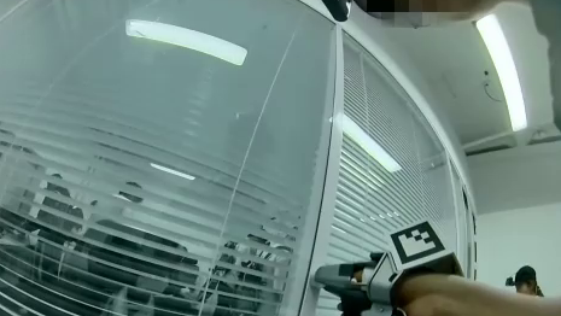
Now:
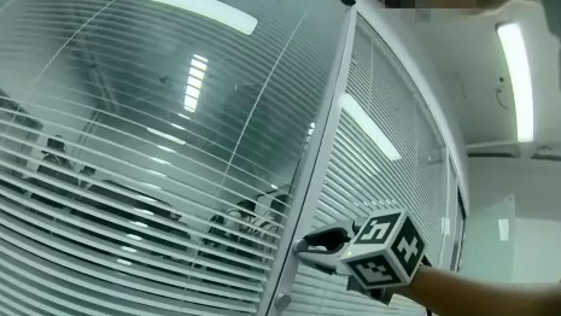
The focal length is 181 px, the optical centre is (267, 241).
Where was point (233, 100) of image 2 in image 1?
[232, 129]
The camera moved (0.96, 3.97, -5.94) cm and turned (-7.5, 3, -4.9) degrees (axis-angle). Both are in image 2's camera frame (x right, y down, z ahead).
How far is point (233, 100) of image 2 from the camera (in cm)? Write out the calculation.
Match in image 1: (232, 129)
Lens distortion: too large to triangulate
Estimated depth ~ 29.9 cm
